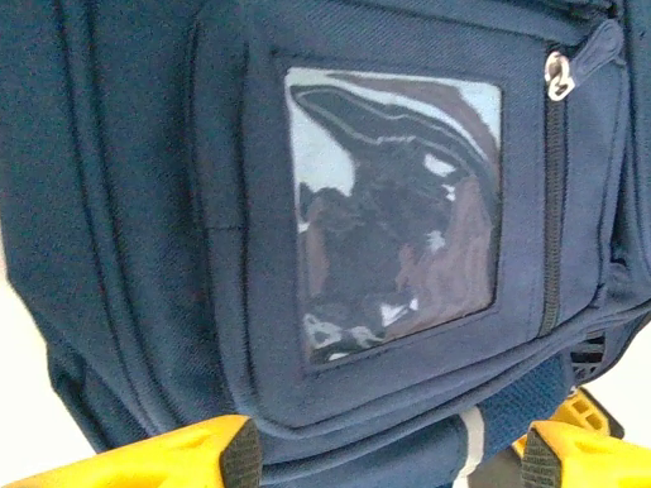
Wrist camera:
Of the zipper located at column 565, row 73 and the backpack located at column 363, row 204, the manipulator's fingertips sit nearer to the backpack.
